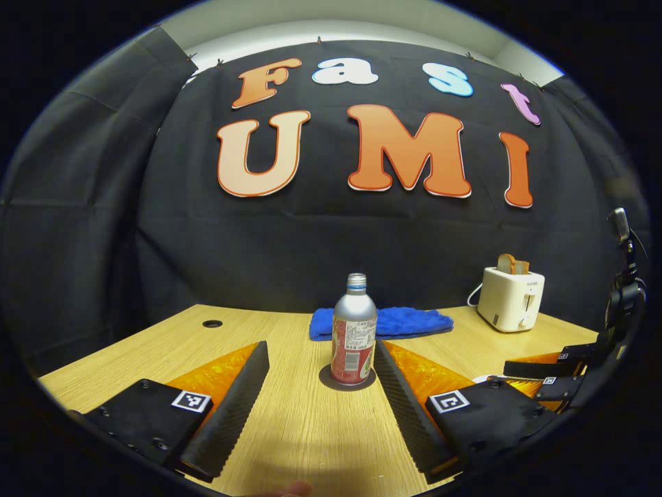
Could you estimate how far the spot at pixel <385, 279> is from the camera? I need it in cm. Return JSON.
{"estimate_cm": 50.7}
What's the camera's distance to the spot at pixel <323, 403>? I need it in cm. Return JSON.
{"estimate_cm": 20.1}
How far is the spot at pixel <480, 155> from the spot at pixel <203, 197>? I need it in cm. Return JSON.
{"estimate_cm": 77.7}
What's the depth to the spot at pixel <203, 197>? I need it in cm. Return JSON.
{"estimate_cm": 49.3}
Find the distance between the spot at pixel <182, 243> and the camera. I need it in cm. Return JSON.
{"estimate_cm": 50.1}
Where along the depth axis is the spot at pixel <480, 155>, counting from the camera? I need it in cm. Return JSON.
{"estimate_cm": 47.0}
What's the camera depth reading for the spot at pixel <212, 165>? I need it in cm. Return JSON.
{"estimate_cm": 49.2}
